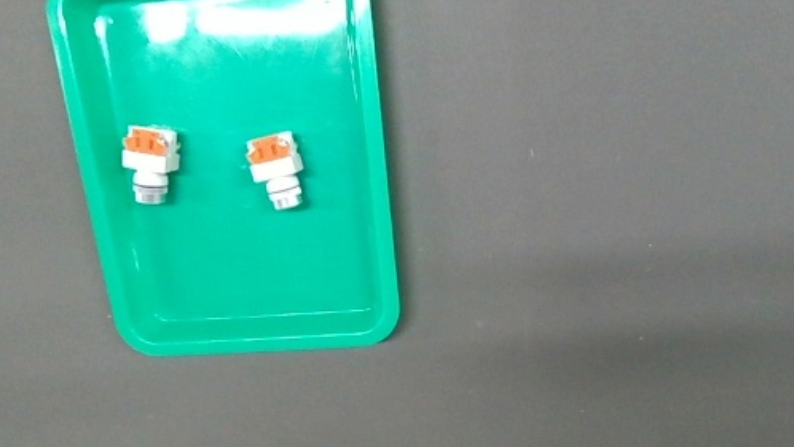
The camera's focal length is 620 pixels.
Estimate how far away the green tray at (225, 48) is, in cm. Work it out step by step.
Real size ≈ 26.6 cm
Edges: (79, 169), (382, 139)
Size in pixels = √((382 - 79)² + (169 - 139)²) = 304 px
Distance = focal length × real size / size in pixels = 620 × 26.6 / 304 = 54.2 cm
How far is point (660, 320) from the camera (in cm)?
55.8
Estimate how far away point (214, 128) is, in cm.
53.9
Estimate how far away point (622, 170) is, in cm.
52.4
